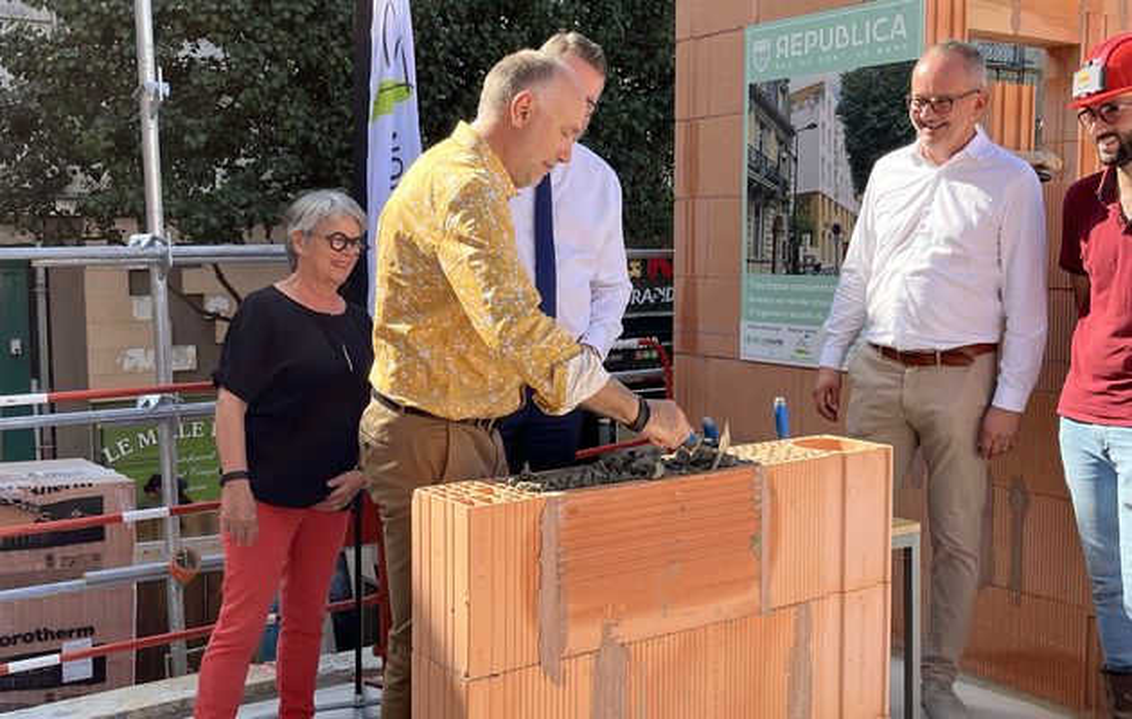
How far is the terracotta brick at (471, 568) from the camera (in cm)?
206.8
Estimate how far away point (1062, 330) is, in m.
3.72
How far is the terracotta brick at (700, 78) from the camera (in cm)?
481.2
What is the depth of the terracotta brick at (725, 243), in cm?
476.6
